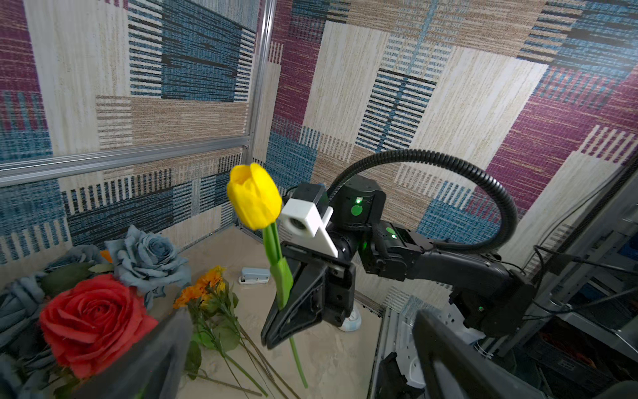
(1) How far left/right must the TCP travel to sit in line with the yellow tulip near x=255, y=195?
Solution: 35 mm left.
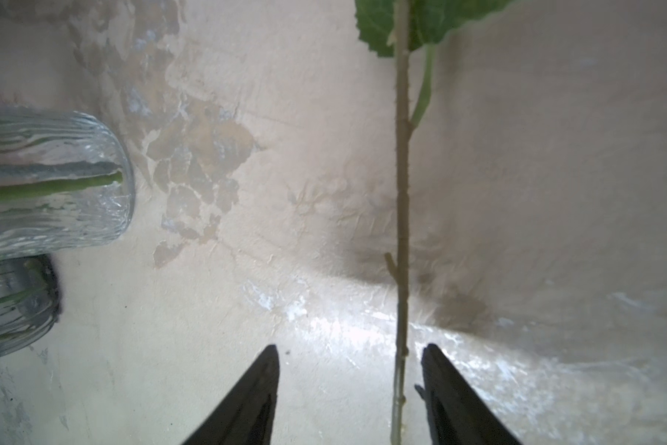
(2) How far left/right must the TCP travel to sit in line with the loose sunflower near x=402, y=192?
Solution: 21 mm right.
